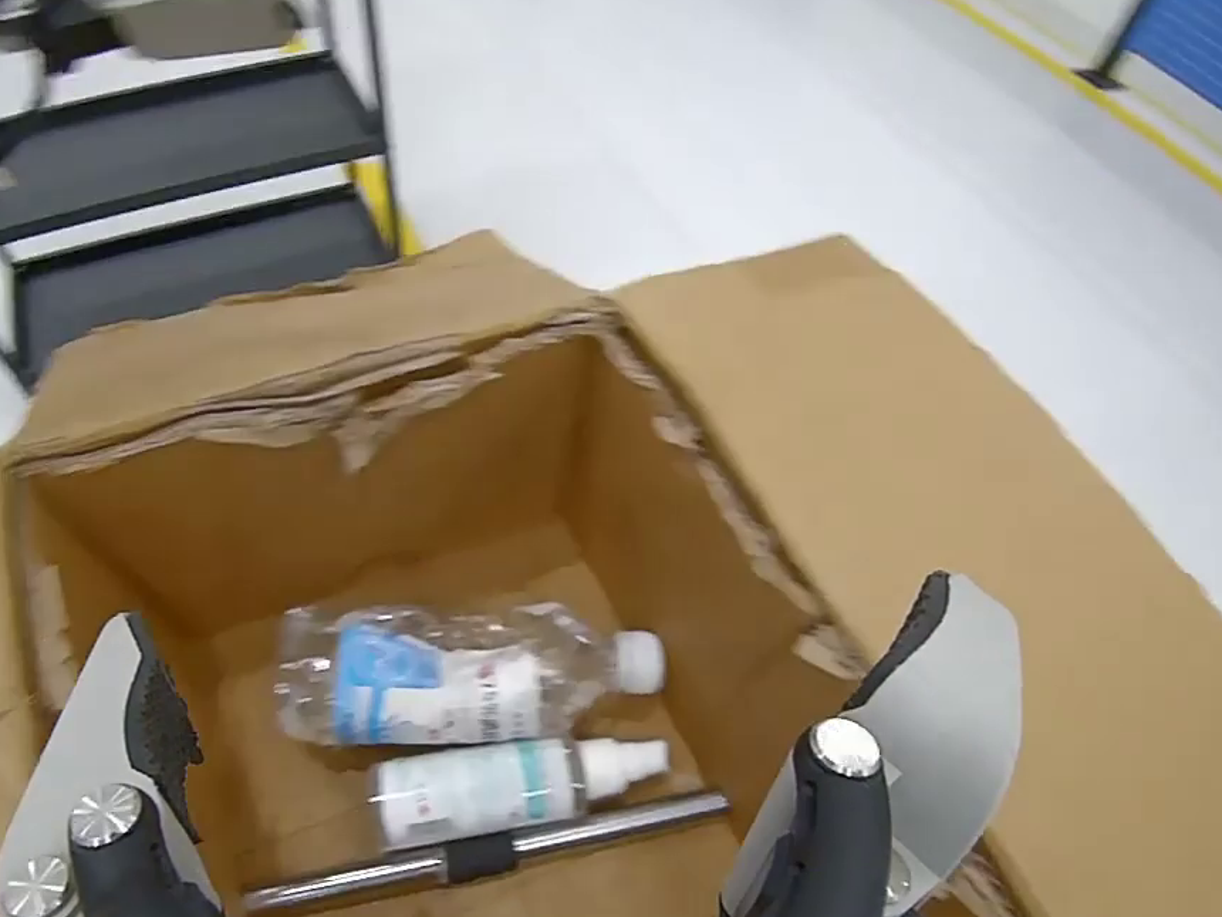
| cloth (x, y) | not in this picture |
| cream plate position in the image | cream plate not visible |
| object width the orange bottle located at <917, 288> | not in view |
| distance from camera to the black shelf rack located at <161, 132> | 121.6 cm |
